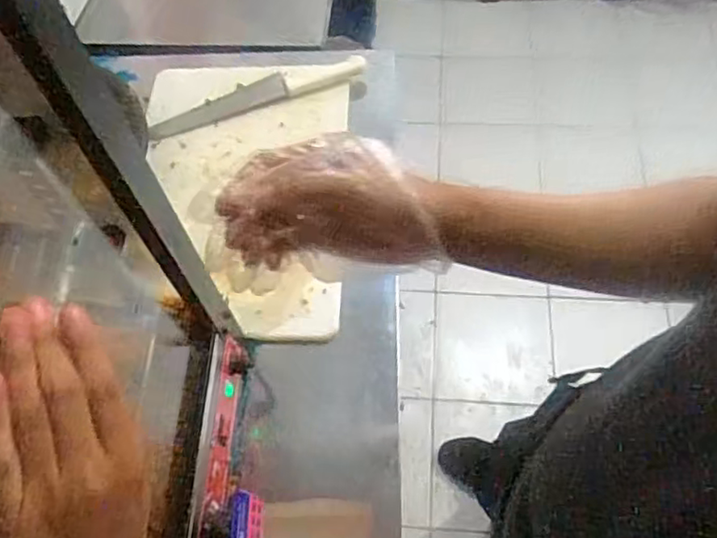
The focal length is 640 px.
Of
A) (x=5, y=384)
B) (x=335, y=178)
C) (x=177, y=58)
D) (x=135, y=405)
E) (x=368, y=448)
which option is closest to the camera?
(x=5, y=384)

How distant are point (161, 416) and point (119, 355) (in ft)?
0.218

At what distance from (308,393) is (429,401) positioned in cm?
84.0

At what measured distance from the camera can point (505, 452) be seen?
2.013 ft

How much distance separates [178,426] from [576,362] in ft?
3.428

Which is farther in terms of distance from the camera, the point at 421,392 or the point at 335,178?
the point at 421,392

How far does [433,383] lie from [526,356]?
0.785 feet

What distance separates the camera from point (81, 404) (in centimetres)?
31.9

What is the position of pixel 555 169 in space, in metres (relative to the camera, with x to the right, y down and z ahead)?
(0.660, -0.333, 2.132)

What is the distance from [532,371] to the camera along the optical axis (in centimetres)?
153.6

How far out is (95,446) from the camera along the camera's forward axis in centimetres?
32.0

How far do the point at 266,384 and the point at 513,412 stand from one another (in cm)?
92.1

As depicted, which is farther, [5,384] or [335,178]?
[335,178]

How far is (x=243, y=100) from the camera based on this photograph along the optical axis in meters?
0.904

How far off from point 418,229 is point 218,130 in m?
0.550

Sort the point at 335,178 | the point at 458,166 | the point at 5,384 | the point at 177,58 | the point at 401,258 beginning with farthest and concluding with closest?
1. the point at 458,166
2. the point at 177,58
3. the point at 401,258
4. the point at 335,178
5. the point at 5,384

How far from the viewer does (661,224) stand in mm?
463

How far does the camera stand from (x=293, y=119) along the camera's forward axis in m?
0.894

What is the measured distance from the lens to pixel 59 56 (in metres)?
0.365

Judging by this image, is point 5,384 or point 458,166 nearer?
point 5,384

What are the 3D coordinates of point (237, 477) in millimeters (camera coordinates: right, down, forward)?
(-129, 223, 681)

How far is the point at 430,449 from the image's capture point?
1.465 meters

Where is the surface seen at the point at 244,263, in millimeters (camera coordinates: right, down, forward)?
(-73, -3, 406)
